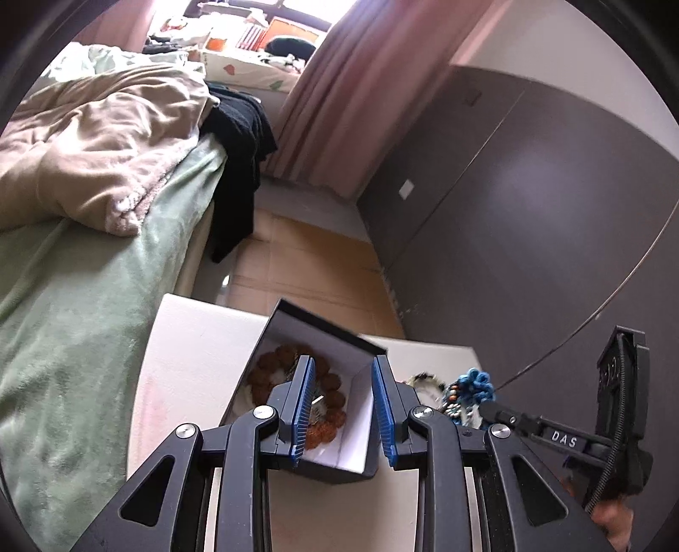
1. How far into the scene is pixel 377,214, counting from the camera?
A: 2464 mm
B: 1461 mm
B
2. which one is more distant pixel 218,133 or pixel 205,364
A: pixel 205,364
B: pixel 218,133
B
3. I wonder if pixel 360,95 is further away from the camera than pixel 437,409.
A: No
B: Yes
B
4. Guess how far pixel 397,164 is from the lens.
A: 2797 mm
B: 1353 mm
B
